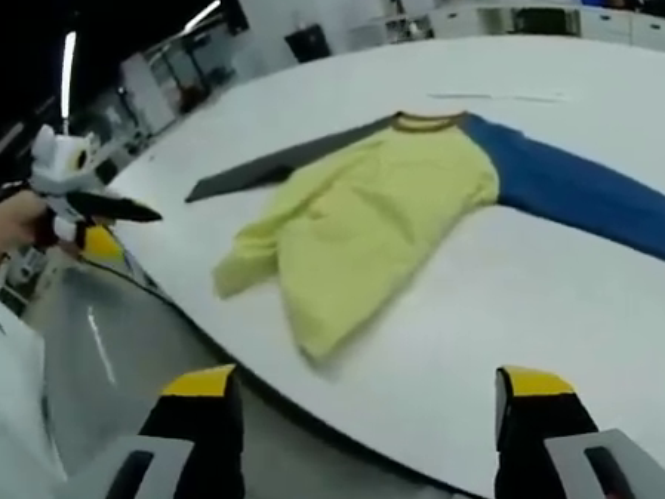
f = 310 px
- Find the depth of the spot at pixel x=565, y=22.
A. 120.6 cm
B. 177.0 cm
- B
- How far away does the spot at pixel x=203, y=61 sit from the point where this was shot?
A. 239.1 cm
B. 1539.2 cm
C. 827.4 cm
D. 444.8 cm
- D
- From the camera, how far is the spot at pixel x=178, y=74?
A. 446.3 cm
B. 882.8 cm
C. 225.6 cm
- A
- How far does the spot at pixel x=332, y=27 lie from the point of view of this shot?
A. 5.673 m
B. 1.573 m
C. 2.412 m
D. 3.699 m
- C
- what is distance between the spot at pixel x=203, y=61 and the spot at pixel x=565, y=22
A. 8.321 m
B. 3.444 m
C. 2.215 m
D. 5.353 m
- D
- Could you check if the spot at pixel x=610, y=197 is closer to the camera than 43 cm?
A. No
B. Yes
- B
